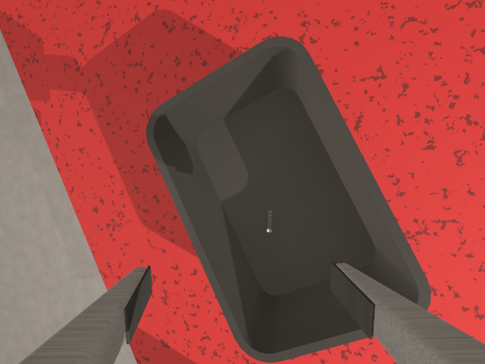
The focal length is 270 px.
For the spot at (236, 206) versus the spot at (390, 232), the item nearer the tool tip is the spot at (390, 232).
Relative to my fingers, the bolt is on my right.
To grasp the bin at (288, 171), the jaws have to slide right.
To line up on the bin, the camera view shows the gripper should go up.
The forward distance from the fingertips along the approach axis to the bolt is 10.7 centimetres.
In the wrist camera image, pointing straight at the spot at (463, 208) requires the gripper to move up.
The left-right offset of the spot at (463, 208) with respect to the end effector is 16.9 centimetres to the right.
